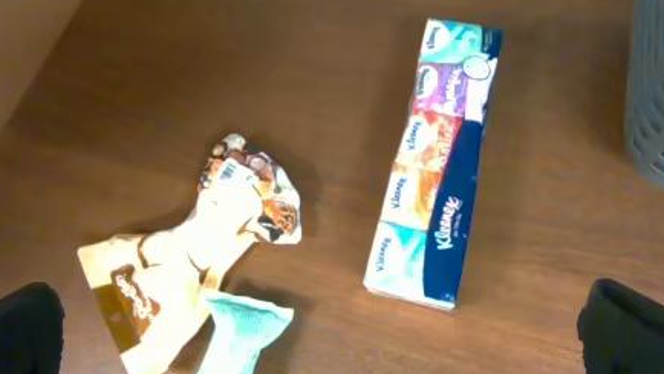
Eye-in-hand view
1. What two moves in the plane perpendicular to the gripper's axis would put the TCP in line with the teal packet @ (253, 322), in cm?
Left by 8 cm, then down by 26 cm.
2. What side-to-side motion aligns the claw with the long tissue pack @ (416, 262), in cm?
Right by 6 cm.
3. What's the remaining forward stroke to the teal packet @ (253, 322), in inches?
10 in.
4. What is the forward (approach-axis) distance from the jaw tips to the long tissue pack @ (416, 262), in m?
0.24 m.
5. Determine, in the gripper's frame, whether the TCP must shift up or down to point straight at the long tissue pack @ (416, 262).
Down.
